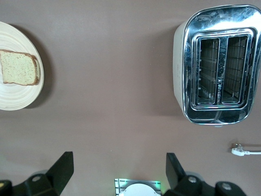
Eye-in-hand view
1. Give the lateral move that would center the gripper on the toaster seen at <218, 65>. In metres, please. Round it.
right by 0.19
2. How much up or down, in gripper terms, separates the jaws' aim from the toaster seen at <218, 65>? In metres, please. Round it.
up by 0.11
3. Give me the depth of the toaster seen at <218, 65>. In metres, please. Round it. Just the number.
0.33
